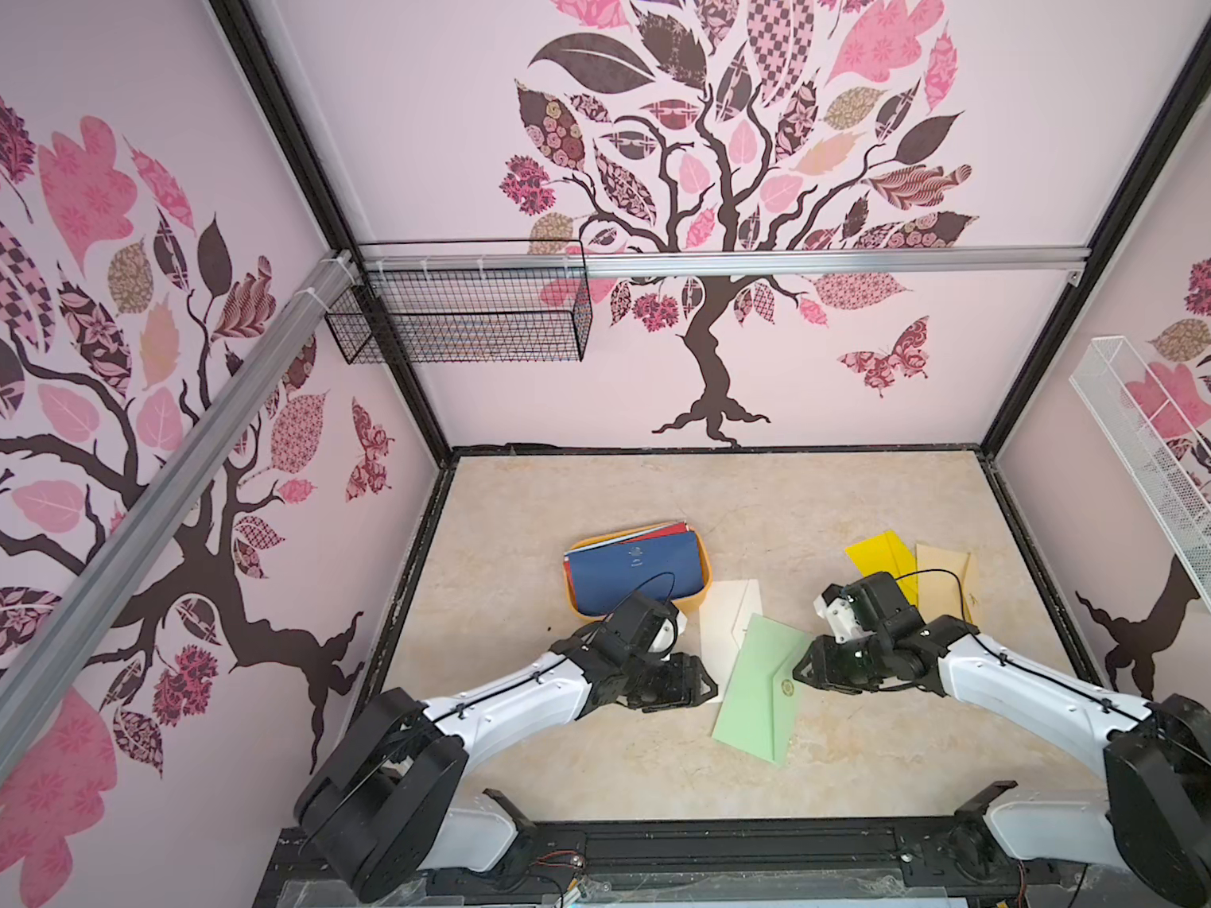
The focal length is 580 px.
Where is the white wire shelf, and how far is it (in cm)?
(1169, 475), 82.1 cm
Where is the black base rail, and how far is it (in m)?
(909, 861), 0.744 m
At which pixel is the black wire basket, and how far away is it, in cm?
(373, 322), 100.0 cm
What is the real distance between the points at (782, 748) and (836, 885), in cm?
17.7
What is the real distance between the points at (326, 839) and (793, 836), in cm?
58.2
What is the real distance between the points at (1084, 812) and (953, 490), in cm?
75.3
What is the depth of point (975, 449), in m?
1.26
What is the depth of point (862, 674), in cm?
74.1
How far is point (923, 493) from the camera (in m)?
1.18
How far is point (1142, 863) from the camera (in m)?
0.45
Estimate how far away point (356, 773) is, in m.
0.46
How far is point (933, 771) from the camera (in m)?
0.83
